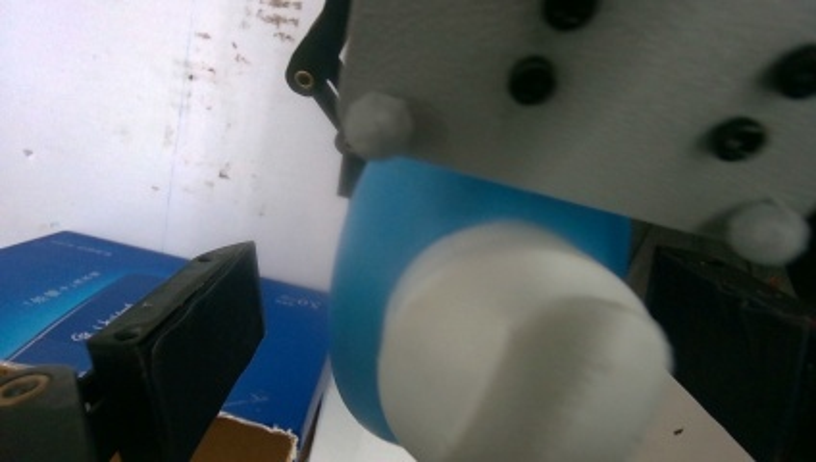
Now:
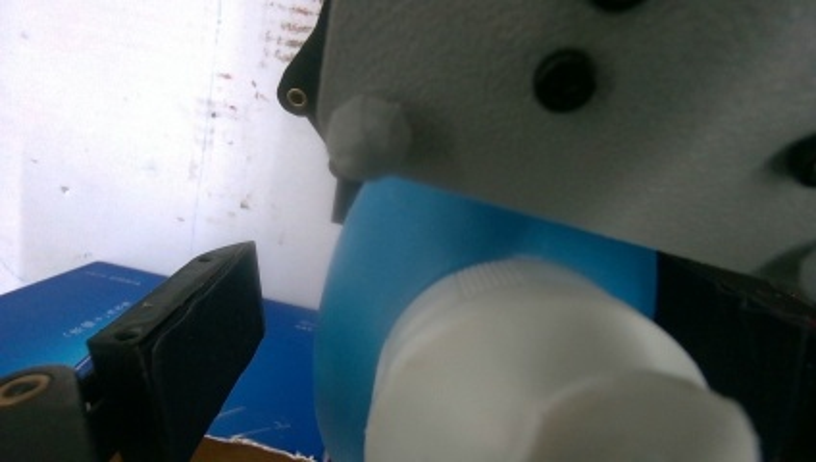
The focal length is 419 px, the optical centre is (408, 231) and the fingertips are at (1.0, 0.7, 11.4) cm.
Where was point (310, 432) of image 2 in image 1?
[290, 405]
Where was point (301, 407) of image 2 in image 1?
[280, 381]
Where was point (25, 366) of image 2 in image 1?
out of view
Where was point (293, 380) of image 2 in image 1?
[272, 353]
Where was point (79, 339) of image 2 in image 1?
[42, 309]
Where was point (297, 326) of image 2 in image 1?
[277, 300]
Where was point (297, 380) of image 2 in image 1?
[276, 353]
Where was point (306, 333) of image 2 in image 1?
[288, 308]
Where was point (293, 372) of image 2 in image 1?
[272, 346]
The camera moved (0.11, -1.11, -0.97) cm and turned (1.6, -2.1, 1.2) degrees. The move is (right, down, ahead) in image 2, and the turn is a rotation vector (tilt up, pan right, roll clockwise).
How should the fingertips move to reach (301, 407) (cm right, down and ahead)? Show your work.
In image 1: (280, 381)
Lens distortion: small
Corrected for the turn = (280, 381) rotated by (-1.6, 2.1, -1.2) degrees = (299, 395)
Disparity in y = 395 - 407 = -12 px
Pixels from centre = 395 - 231 = 164 px
Depth = (focal length * move down - pixels from centre * move ahead) / disparity = (419 * (-1.11) - 164 * (-0.97)) / (-12) = (-465.09 - (-159.08)) / (-12) = -306.01 / (-12) = 25.5 cm
Right of the camera = (x - centre x) * depth / focal length = (301 - 408) * 25.5 / 419 = -6.5 cm
Down from the camera = (y - centre y) * depth / focal length = (407 - 231) * 25.5 / 419 = 10.7 cm
From the fingertips = (right, down, depth) - fingertips = (-6.5, 10.7, 25.5) - (1.0, 0.7, 11.4) = (-7.5, 10.0, 14.1) cm
Between the fingers? no
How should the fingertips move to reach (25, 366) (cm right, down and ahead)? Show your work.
In image 1: out of view, so can't triangulate
Estimated depth ~ 22.9 cm
Right of the camera ~ -21.1 cm
Down from the camera ~ 7.5 cm
From the fingertips = (right, down, depth) - fingertips = (-21.1, 7.5, 22.9) - (1.0, 0.7, 11.4) = (-22.1, 6.8, 11.5) cm
Between the fingers? no
